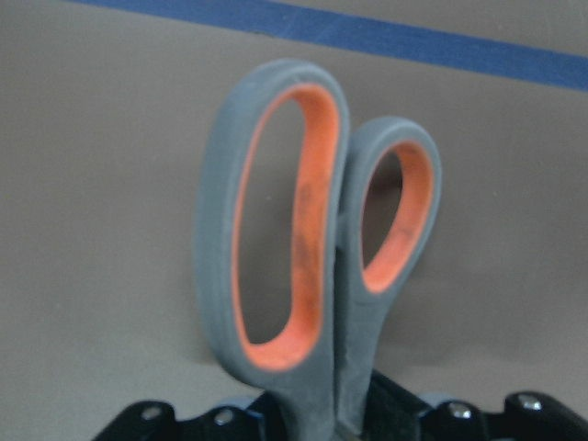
distance from camera to pixel <349, 146> (metres) = 0.13
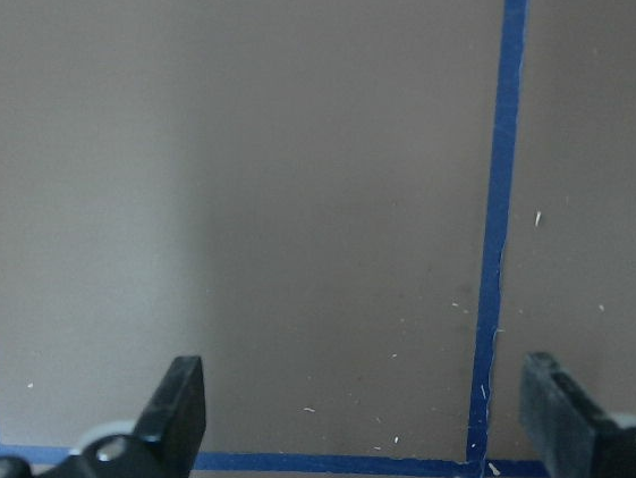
distance from camera to pixel <6, 458> (metres) = 0.10
